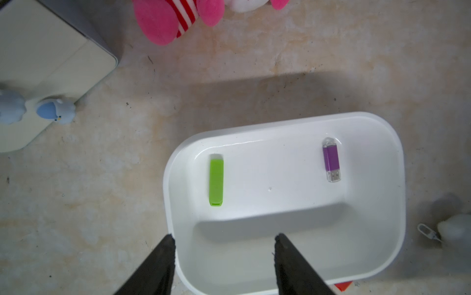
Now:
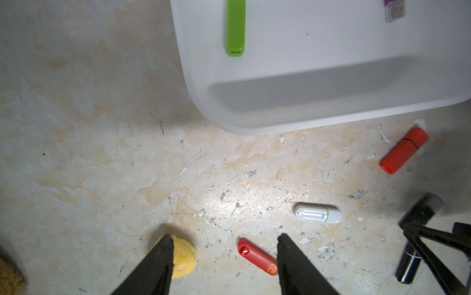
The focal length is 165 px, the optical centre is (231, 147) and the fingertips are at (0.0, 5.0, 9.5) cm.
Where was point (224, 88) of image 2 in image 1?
[205, 228]
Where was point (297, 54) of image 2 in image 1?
[264, 201]
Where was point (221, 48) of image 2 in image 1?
[205, 199]
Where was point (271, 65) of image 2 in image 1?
[244, 209]
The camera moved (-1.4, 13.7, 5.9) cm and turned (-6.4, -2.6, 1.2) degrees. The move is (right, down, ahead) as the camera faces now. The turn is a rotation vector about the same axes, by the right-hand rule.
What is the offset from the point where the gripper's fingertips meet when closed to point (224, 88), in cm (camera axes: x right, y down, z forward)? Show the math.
In image 1: (205, 228)
Lens distortion: small, but non-square pixels can throw off triangulation
Depth ~ 18.1 cm
Right of the camera ~ -0.7 cm
Down from the camera ~ -6.0 cm
From the fingertips = (right, down, depth) - fingertips = (-0.7, -6.0, 18.1) - (0.0, 5.0, 9.5) = (-0.7, -11.0, 8.6) cm
Would the fingertips close on that exact spot? no
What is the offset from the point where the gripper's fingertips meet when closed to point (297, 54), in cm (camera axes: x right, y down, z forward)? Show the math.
In image 1: (264, 201)
Lens distortion: small, but non-square pixels can throw off triangulation
Depth ~ 17.5 cm
Right of the camera ~ 7.1 cm
Down from the camera ~ -9.3 cm
From the fingertips = (right, down, depth) - fingertips = (7.1, -9.3, 17.5) - (0.0, 5.0, 9.5) = (7.1, -14.3, 8.0) cm
Would the fingertips close on that exact spot? no
